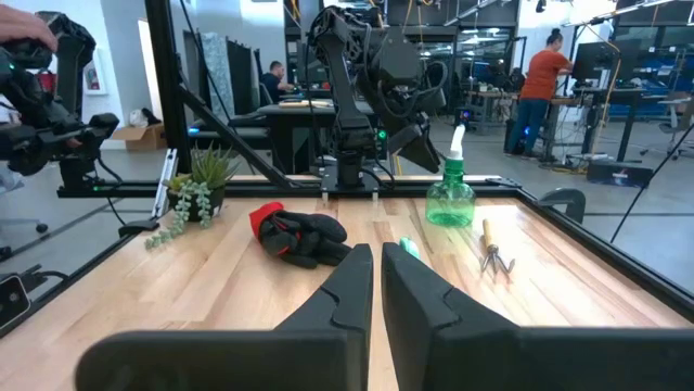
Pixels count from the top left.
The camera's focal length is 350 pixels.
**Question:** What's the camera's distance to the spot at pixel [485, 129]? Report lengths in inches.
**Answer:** roughly 228.2 in

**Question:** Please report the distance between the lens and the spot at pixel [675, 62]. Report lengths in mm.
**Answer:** roughly 4563 mm

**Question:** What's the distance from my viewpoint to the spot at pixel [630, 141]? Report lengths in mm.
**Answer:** roughly 4893 mm

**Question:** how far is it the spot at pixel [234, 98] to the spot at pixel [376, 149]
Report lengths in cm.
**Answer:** roughly 511.1 cm

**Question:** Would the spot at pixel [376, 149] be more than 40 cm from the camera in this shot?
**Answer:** yes

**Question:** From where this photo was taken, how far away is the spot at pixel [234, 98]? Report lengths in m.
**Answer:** roughly 5.343 m

